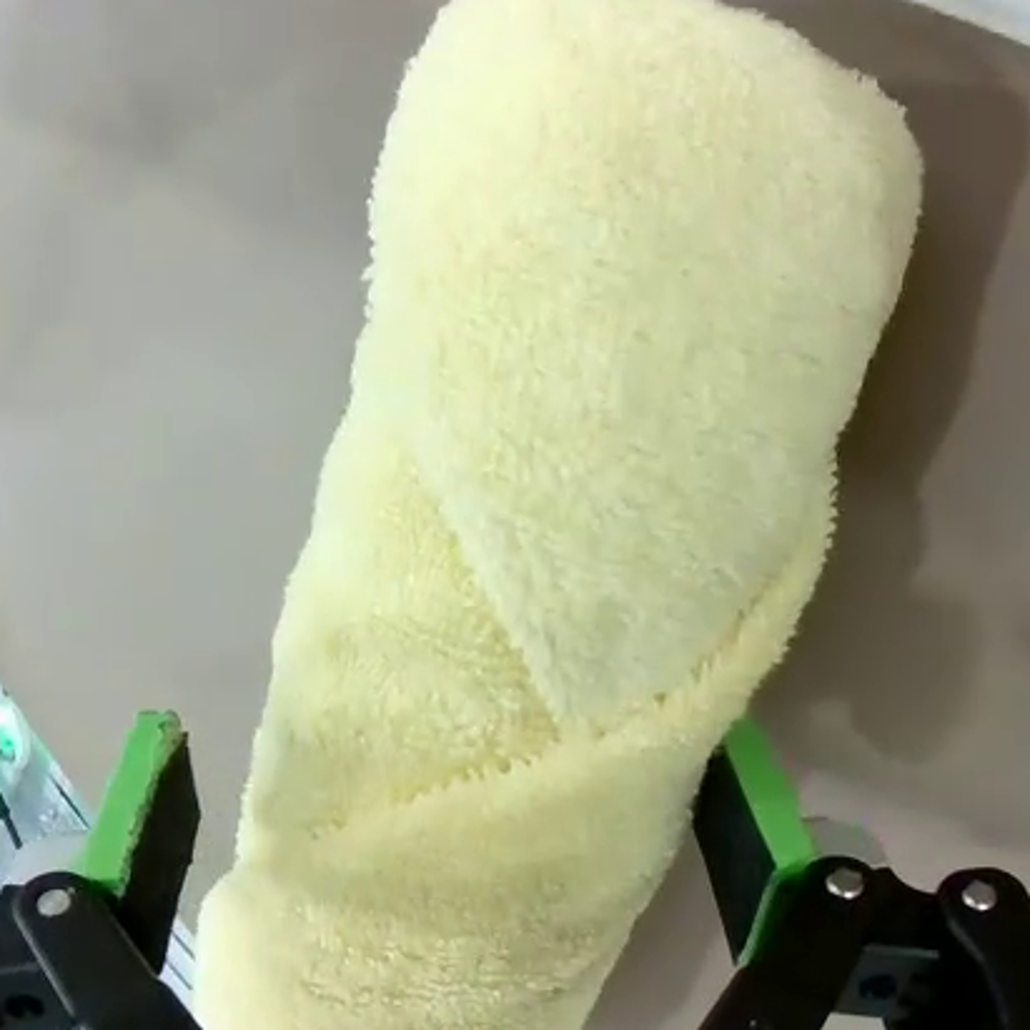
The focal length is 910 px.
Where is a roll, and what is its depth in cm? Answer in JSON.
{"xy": [605, 464], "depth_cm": 11.5}
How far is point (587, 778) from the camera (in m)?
0.120
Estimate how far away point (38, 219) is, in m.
0.307
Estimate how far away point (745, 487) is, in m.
0.113
